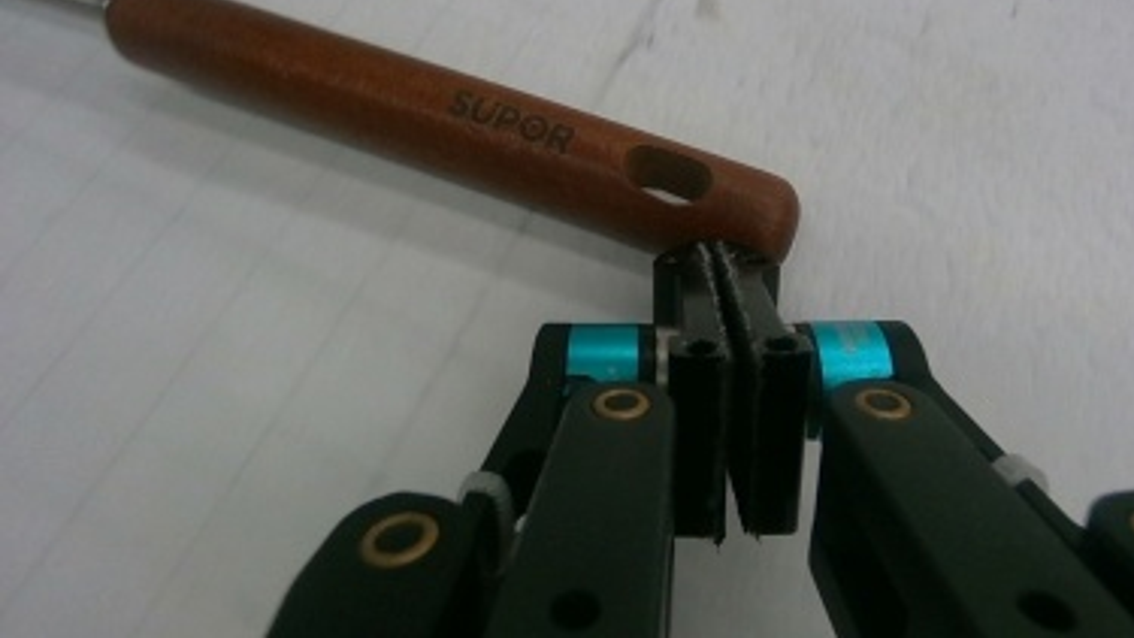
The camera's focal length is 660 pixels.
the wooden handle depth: 0.10m
